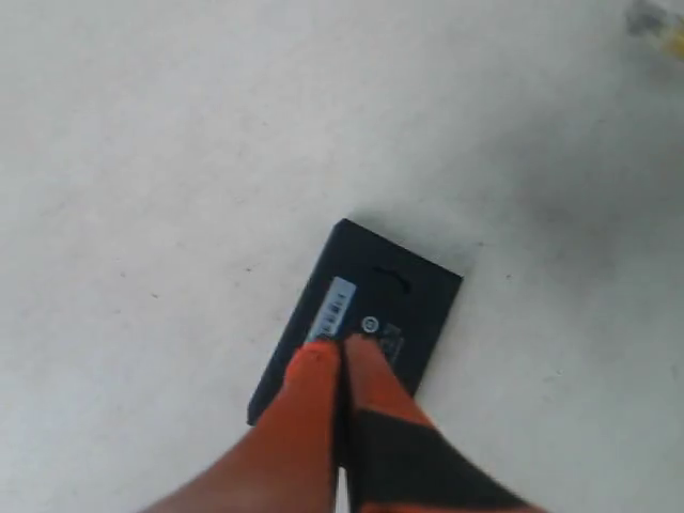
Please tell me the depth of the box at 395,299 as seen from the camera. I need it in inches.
7.6 inches
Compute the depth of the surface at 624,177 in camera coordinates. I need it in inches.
9.4 inches
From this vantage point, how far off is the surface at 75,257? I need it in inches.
7.7 inches
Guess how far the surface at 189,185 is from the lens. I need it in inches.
8.1 inches
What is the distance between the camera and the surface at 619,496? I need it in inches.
8.7 inches
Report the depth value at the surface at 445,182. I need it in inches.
8.9 inches
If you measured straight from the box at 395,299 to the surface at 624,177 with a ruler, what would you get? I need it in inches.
5.0 inches
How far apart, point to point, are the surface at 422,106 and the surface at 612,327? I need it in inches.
5.0 inches
